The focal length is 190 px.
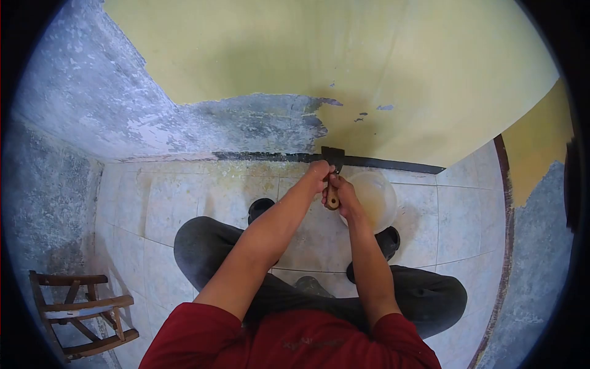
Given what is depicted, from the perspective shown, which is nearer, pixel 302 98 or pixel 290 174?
pixel 302 98

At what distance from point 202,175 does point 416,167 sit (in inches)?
40.01

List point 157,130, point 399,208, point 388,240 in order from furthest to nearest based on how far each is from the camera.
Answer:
point 399,208
point 388,240
point 157,130

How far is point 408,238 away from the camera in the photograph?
27.22 inches

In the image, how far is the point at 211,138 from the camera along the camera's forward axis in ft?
2.077

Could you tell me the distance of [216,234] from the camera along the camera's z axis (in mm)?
329

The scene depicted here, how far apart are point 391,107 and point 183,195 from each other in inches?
37.27

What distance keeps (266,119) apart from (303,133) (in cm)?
13.1

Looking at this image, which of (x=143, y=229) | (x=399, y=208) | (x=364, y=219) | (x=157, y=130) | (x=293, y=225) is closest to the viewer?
(x=293, y=225)

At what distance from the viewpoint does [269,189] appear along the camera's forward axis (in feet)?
2.661

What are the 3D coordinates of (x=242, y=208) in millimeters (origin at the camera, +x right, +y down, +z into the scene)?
(-210, 103, 795)

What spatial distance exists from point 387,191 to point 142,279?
131.8cm

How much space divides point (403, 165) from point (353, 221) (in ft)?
1.585

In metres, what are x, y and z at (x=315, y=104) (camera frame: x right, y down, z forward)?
(0.060, -0.197, 0.429)

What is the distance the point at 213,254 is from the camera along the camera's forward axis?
0.290 metres

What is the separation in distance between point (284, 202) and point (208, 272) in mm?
206

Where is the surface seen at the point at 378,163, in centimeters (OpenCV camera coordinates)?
(36.3, -8.9, 72.6)

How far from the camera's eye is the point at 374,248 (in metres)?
0.385

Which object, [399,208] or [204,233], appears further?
[399,208]

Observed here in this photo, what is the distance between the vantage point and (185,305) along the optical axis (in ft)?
0.616

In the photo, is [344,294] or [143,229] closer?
[344,294]

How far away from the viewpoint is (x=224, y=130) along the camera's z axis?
0.578 meters

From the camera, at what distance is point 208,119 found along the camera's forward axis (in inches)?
20.22
